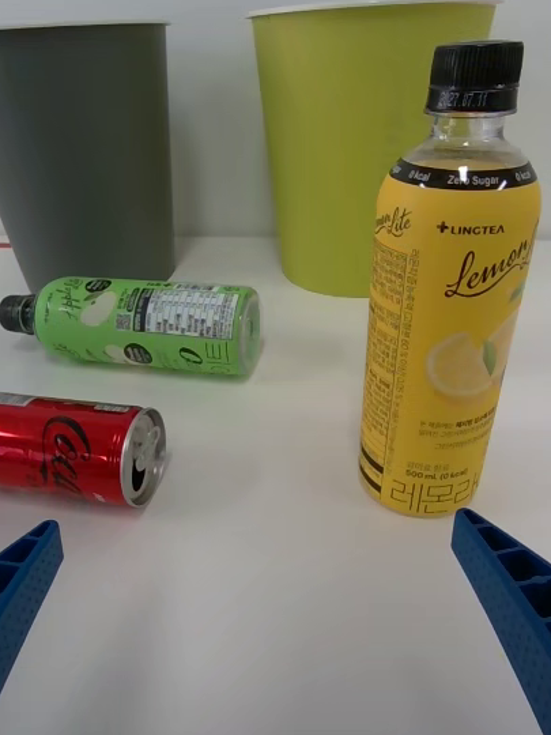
nearer the camera, the red can at (59, 448) or the tapered gray bin at (70, 144): the red can
camera range to the green bottle at (136, 325): 371 millimeters
camera-to-surface at (155, 285) distance: 384 millimeters
the surface at (355, 675) ↔ the tapered gray bin at (70, 144) distance: 417 millimeters
